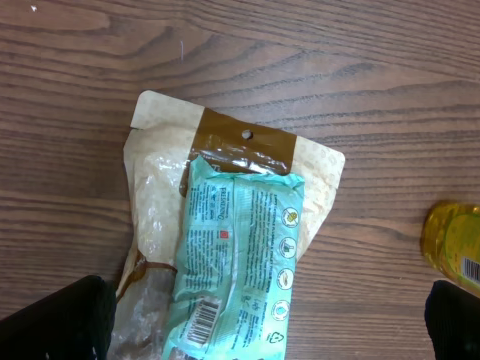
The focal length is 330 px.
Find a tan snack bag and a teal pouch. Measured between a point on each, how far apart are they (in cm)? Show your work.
Tan snack bag: pixel (181, 130), depth ≈ 21.4 cm
Teal pouch: pixel (228, 320), depth ≈ 19.7 cm
Offset across the image ≈ 12.2 cm
Depth offset = 21.4 − 19.7 = 1.7 cm
Total distance = √(offset across the image² + depth offset²) = √(12.2² + 1.7²) = 12.3 cm
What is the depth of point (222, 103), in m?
0.231
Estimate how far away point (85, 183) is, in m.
0.222
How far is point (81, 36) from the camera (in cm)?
20.9
